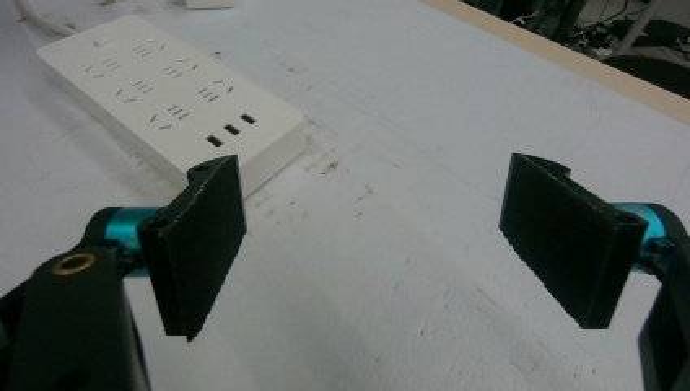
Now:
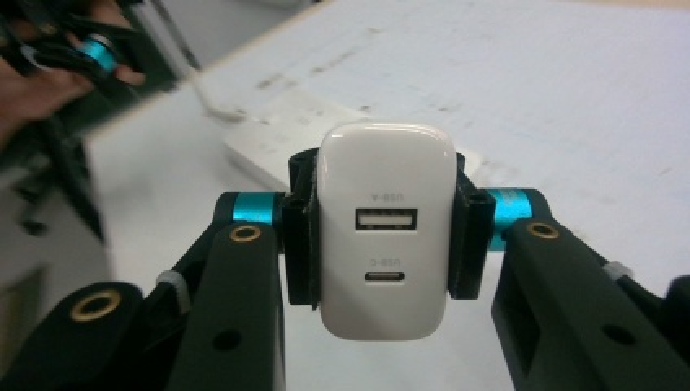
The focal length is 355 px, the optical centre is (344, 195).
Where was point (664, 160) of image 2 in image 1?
[440, 140]
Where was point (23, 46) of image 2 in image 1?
out of view
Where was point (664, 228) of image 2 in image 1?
[425, 189]
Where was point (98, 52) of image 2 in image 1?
out of view
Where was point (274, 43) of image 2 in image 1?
out of view
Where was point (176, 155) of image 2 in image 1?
out of view
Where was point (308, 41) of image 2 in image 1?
out of view
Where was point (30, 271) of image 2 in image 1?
out of view
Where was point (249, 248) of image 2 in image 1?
on the gripper
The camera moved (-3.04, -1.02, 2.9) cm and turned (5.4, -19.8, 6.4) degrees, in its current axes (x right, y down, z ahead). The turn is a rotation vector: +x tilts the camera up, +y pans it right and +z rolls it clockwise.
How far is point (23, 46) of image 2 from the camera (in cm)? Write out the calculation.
Same point in image 1: out of view, so can't triangulate
Depth by eye ≈ 17.8 cm
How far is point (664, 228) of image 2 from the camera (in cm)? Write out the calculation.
Same point in image 1: (425, 189)
Lens distortion: small
Corrected for the turn = (425, 189) rotated by (-5.4, 19.8, -6.4) degrees = (572, 206)
Shift in x = 572 - 664 = -92 px
Pixels from centre = 572 - 344 = 228 px
Depth = (focal length * move right - pixels from centre * move ahead) / shift = (355 * (-3.04) - 228 * 2.9) / (-92) = (-1079.2 - 661.2) / (-92) = -1740.4 / (-92) = 18.9 cm
